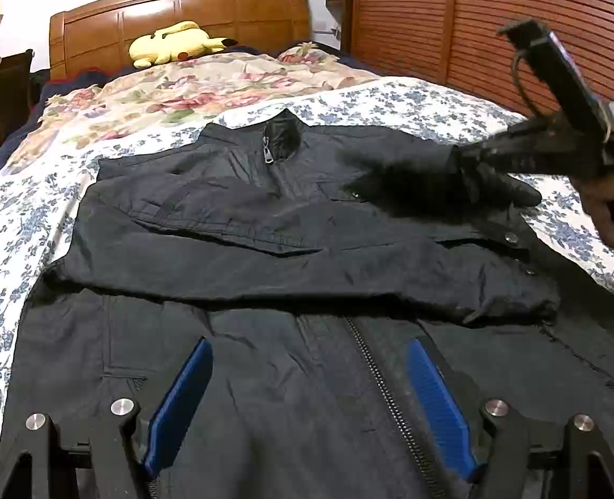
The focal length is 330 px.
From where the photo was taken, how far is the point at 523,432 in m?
0.057

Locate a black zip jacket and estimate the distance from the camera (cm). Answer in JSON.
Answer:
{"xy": [296, 273], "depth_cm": 25.7}

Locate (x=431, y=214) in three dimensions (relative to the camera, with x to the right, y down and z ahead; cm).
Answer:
(13.0, -3.8, 32.8)

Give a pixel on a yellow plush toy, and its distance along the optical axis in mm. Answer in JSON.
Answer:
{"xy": [174, 42], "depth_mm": 1218}

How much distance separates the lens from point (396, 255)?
0.895 feet

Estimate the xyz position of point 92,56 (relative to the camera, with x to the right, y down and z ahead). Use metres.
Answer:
(-1.078, -0.985, 1.177)

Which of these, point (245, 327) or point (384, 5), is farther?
point (384, 5)

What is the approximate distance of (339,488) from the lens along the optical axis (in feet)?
0.434

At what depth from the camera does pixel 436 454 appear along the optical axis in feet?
0.471

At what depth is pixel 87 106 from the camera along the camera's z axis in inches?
36.32

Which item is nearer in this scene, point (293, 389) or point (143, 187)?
point (293, 389)

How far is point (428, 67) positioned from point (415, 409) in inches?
46.71

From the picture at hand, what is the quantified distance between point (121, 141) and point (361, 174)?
0.493 m

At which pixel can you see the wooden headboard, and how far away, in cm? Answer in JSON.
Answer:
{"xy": [180, 16], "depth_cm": 127.8}

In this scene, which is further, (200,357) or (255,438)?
(255,438)

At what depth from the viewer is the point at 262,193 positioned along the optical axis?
0.358 meters

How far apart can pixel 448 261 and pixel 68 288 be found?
338mm

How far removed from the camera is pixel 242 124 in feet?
1.941

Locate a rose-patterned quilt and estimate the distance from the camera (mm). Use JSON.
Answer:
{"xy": [189, 87], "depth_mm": 991}

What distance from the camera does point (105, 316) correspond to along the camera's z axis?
21.9 cm

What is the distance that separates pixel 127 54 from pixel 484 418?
5.985 feet
